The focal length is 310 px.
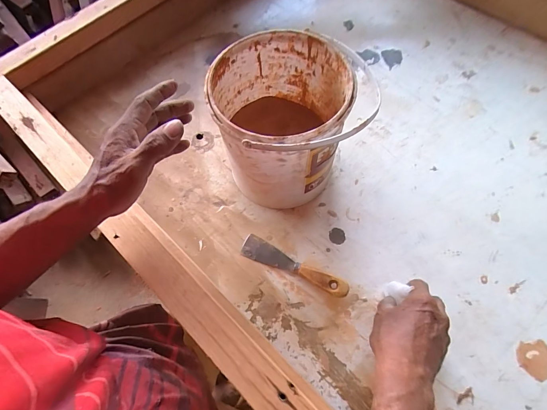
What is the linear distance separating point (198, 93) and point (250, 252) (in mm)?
365

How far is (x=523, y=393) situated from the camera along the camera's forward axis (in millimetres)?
392

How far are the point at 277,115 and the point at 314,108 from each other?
0.063m

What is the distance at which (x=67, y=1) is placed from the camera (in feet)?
5.185

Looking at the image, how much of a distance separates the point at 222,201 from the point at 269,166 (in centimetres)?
15.8

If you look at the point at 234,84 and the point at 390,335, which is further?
the point at 234,84

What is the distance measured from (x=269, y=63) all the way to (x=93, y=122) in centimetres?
37.6

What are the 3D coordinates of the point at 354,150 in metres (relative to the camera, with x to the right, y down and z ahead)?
(0.147, -0.099, 0.556)

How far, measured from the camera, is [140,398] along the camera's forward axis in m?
0.345

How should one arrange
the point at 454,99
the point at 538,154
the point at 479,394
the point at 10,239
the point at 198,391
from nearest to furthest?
the point at 10,239 < the point at 479,394 < the point at 198,391 < the point at 538,154 < the point at 454,99

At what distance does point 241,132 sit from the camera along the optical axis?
34.0 centimetres

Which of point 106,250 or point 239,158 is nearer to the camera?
point 239,158

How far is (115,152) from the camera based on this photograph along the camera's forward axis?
1.021 ft

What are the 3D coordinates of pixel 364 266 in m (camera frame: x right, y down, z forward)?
(0.139, 0.094, 0.467)

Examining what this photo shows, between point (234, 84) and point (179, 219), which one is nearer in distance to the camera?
point (234, 84)

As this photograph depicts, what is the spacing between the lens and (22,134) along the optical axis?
0.460 m

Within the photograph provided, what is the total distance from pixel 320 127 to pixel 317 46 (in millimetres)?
141

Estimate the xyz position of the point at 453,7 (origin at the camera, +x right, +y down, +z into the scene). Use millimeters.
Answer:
(402, -440, 683)

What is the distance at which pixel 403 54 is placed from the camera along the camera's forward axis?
2.099 ft

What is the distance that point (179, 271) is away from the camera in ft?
1.224

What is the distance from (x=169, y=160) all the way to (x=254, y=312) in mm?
307

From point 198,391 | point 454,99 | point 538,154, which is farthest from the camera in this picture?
point 454,99

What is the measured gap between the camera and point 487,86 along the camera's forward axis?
1.953 ft
